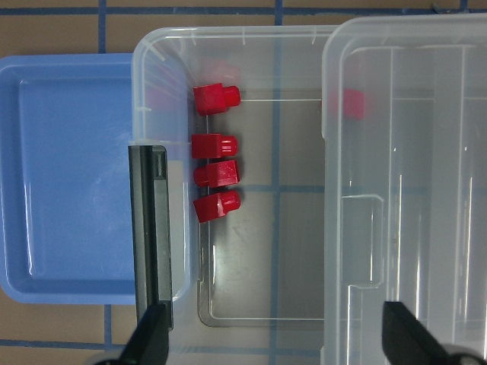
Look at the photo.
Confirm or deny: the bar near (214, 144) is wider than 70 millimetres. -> No.
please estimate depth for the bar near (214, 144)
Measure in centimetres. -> Around 44.2 centimetres.
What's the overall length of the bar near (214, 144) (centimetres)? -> Around 5.8 centimetres.
